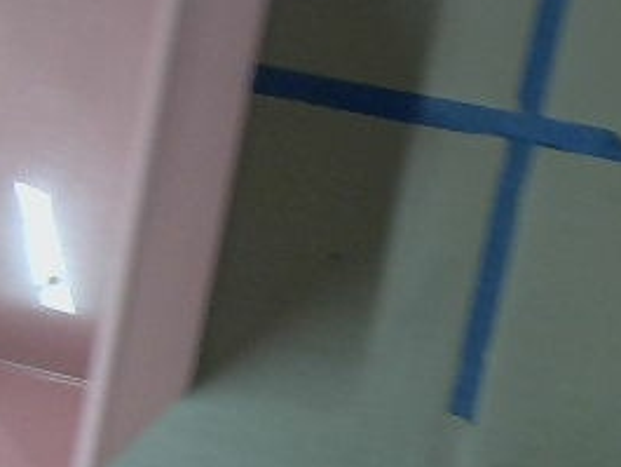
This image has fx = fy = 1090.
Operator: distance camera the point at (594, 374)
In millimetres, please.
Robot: Roughly 368 mm from the viewpoint.
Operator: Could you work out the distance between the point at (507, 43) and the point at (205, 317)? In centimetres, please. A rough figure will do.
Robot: approx 14 cm
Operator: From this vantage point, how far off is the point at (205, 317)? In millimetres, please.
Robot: That's 400 mm.
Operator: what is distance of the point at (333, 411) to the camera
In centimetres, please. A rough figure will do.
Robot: I'd say 39 cm.
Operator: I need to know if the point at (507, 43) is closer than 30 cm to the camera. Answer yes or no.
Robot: no
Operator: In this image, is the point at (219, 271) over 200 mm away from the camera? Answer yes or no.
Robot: yes
